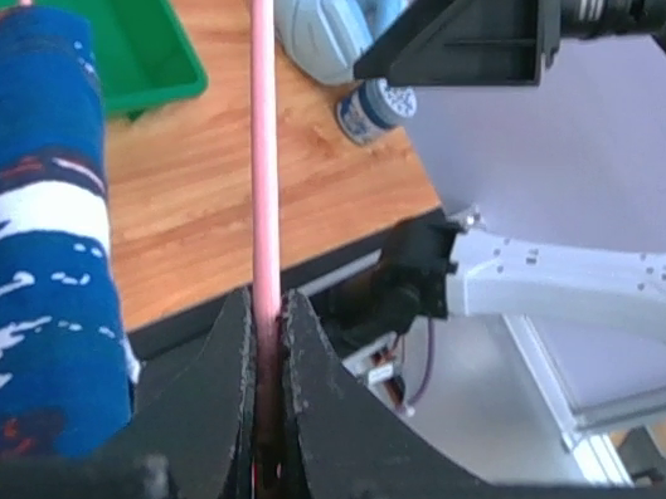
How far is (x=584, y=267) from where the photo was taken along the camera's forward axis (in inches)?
26.49

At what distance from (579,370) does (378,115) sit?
400 mm

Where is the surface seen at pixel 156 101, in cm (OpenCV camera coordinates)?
(-15.1, -12.7, 68.0)

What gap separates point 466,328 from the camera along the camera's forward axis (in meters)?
0.955

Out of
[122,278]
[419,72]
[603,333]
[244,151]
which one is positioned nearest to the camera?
[419,72]

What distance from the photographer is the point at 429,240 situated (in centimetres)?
71.7

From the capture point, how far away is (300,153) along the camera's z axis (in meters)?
0.877

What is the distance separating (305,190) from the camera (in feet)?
2.826

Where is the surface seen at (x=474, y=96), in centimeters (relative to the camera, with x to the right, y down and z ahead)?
(17.1, -19.0, 101.0)

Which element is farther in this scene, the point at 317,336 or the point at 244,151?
the point at 244,151

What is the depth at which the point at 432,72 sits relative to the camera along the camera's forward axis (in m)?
0.449

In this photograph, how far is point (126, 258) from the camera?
2.224ft

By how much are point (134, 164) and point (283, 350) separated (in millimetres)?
633

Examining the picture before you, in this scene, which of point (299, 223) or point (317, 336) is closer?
point (317, 336)

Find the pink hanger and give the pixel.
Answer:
(268, 74)

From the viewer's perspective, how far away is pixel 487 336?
0.979 metres

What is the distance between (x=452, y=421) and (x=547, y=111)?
14.69 inches

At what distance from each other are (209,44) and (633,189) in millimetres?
496
